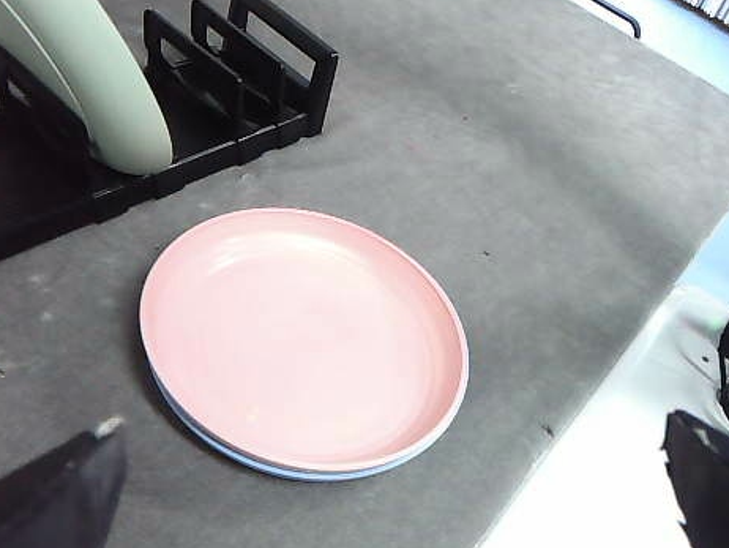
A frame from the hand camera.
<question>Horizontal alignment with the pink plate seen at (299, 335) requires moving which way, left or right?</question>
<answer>left</answer>
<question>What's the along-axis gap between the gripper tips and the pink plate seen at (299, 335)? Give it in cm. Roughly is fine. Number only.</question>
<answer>31</answer>
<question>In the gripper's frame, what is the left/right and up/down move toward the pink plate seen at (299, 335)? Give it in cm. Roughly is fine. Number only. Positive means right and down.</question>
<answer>(-7, 13)</answer>
